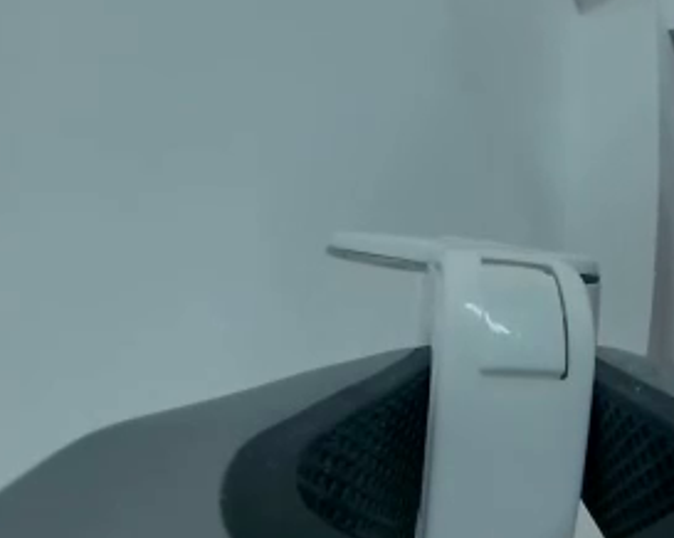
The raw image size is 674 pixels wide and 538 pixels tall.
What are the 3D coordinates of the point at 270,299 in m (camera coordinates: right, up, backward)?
(-0.051, -0.024, -0.309)

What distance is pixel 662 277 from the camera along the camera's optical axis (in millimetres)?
348

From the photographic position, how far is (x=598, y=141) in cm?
39.8

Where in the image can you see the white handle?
[499, 383]

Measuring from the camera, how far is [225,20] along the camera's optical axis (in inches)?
10.05

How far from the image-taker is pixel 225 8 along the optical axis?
0.253 metres

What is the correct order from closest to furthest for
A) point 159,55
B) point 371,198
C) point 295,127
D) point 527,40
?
point 159,55 → point 295,127 → point 371,198 → point 527,40

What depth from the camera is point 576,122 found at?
427 mm

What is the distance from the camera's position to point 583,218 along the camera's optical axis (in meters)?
0.422

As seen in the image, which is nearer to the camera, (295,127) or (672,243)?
(295,127)

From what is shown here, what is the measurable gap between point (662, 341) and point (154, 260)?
541 millimetres

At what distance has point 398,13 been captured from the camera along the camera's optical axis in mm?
305

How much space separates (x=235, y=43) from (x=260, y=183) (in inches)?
4.25

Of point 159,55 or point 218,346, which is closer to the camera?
point 159,55

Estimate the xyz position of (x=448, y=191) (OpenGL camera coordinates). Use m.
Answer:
(0.109, 0.077, -0.361)

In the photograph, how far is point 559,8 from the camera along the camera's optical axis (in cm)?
39.3

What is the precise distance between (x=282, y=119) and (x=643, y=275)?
0.429 meters

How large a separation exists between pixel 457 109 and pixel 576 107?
240 millimetres
